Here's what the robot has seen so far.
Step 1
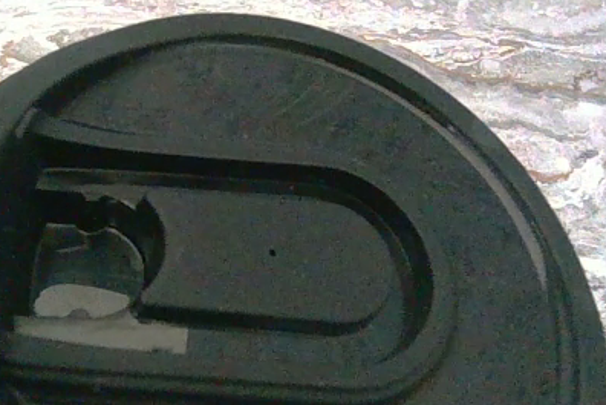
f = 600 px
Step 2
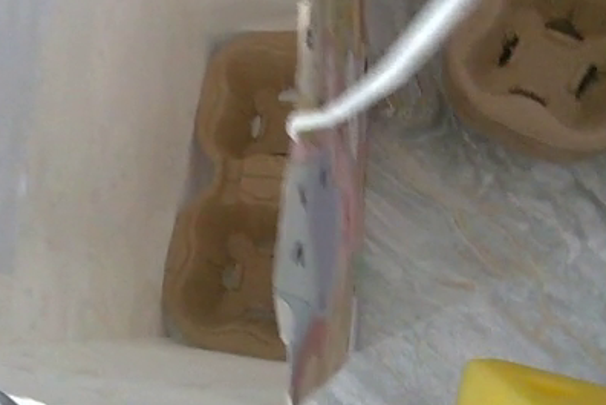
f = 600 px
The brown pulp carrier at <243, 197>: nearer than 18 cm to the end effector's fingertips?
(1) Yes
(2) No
(2)
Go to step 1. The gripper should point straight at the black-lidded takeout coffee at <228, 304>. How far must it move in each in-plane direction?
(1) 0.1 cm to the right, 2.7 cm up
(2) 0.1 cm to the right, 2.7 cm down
(1)
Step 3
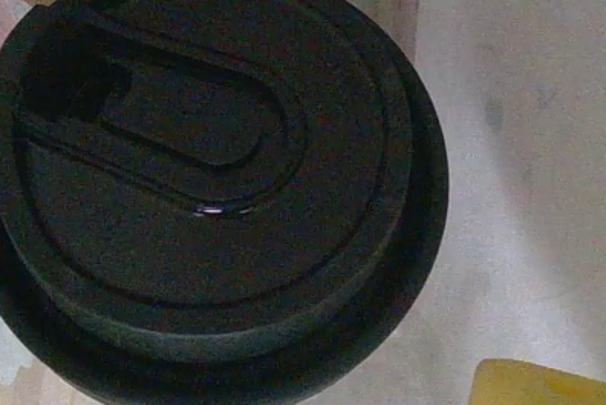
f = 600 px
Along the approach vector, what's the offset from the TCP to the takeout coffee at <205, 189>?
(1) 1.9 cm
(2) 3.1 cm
(1)
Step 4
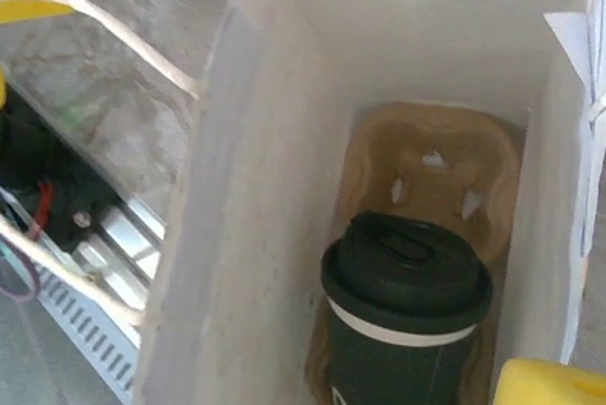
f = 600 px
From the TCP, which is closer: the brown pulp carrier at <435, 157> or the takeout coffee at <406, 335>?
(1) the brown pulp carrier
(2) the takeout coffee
(2)
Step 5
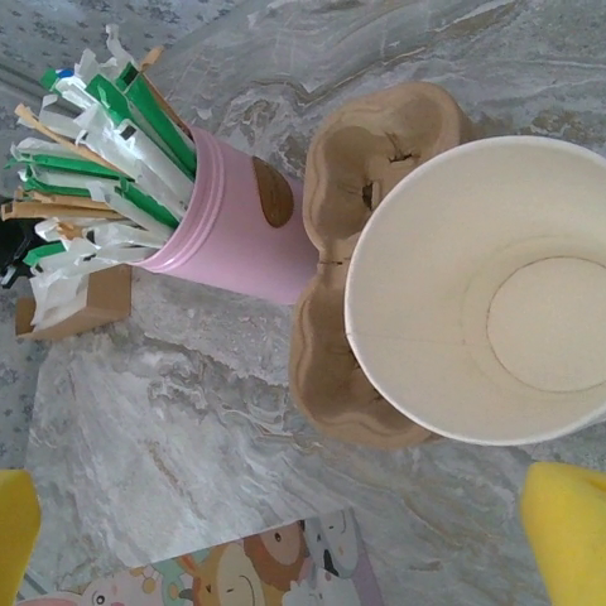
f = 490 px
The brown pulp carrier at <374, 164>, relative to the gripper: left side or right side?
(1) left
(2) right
(2)
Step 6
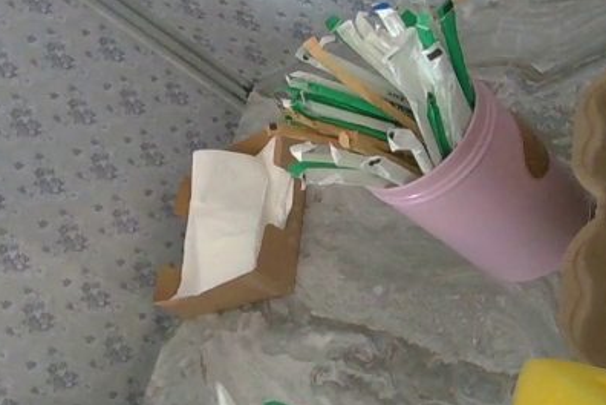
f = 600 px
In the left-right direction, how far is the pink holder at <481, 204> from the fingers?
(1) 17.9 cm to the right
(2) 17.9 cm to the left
(1)
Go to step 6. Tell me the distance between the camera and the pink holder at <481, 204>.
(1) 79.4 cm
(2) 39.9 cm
(2)
